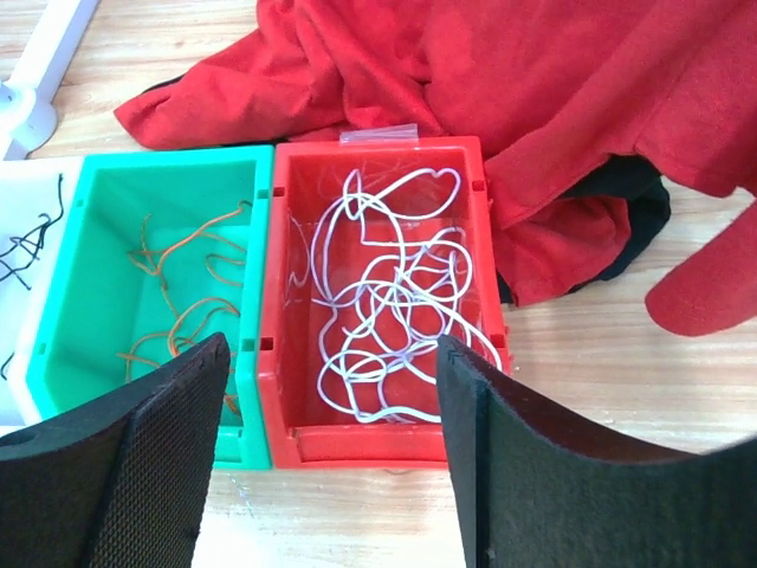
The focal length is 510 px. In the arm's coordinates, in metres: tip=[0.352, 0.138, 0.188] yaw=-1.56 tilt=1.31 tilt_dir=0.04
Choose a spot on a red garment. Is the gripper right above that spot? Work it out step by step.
Red garment: at (707, 85)
Going straight down, the gripper lands at: (367, 423)
Gap right in the image: about 0.123 m
Gap up in the image: about 0.084 m
Image right, in the arm's axes = (cos(yaw), sin(yaw)) = (cos(-1.56), sin(-1.56)) = (0.011, -1.000)
Image up, in the arm's axes = (-sin(yaw), cos(yaw)) = (1.000, 0.011)
Move = gap right * image right + gap up * image up = 0.123 * (0.011, -1.000) + 0.084 * (1.000, 0.011) = (0.085, -0.122) m
Target = tip + move = (0.352, 0.138) + (0.085, -0.122) = (0.437, 0.016) m
Length of the move = sqrt(0.085^2 + (-0.122)^2) = 0.149 m
Lined up (within 0.02 m)? 0.149 >= 0.02, so no
